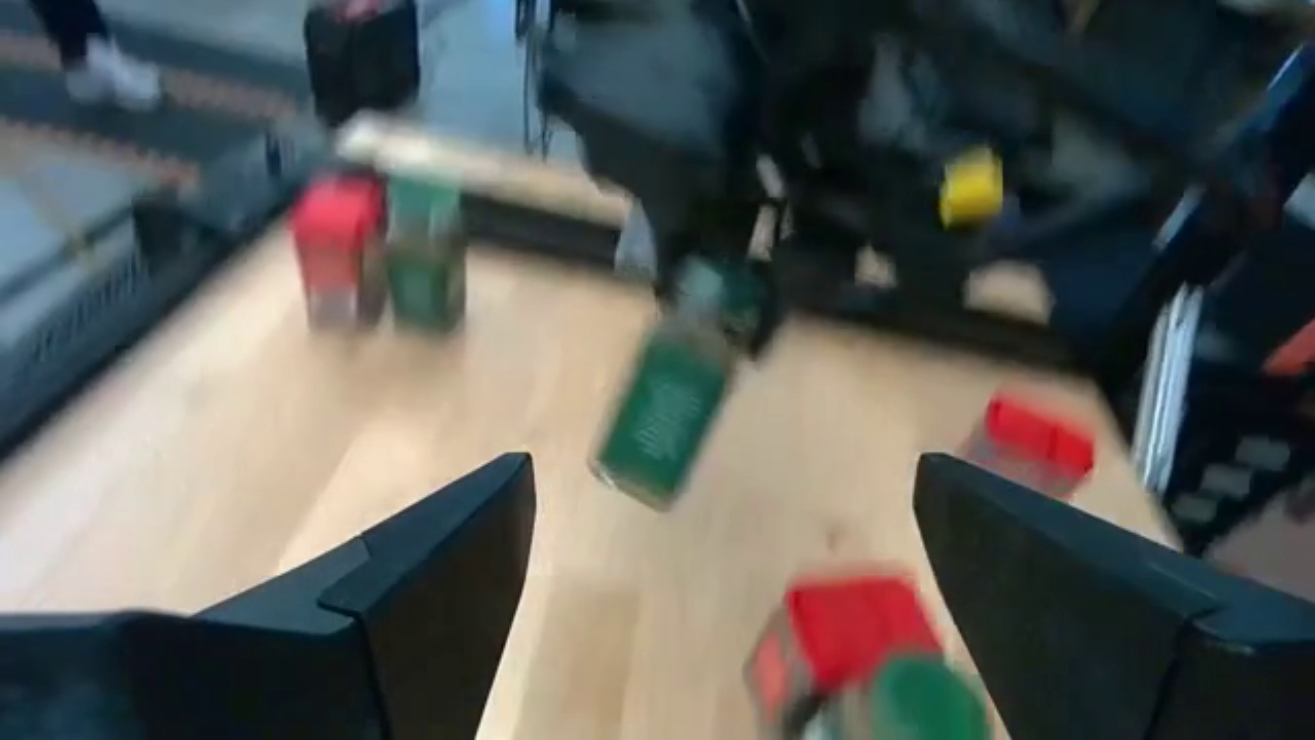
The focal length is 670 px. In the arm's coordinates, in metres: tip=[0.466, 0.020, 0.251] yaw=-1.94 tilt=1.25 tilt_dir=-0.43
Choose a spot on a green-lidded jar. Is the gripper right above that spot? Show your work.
Green-lidded jar: pixel (426, 229)
Going straight down, the gripper lands: below the picture
Offset right in the picture ≈ -0.141 m
Offset up in the picture ≈ 0.314 m
Picture right, in the arm's axes = (cos(yaw), sin(yaw)) = (cos(-1.94), sin(-1.94)) = (-0.361, -0.933)
Picture up, in the arm's axes = (-sin(yaw), cos(yaw)) = (0.933, -0.361)
Move = offset right * picture right + offset up * picture up = -0.141 * (-0.361, -0.933) + 0.314 * (0.933, -0.361) = (0.344, 0.018) m
Target = tip + move = (0.466, 0.020) + (0.344, 0.018) = (0.810, 0.038) m
Distance to move = sqrt(0.344^2 + 0.018^2) = 0.344 m
Lined up (within 0.02 m)? 0.344 >= 0.02, so no
